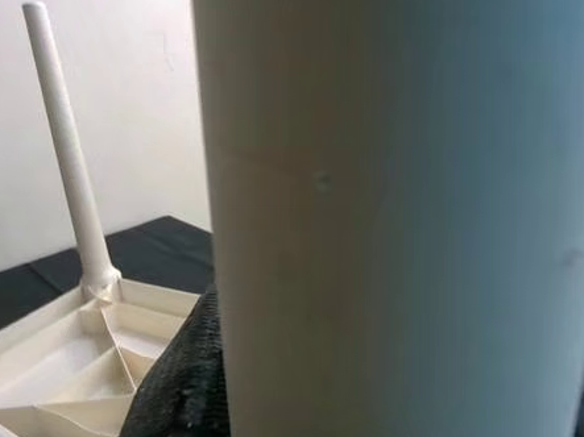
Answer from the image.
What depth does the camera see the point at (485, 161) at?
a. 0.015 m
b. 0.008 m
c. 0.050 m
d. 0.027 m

c

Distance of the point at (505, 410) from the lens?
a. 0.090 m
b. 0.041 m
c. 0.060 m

c

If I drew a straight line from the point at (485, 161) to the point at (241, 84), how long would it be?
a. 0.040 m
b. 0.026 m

b

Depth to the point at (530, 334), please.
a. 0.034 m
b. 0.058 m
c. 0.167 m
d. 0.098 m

b

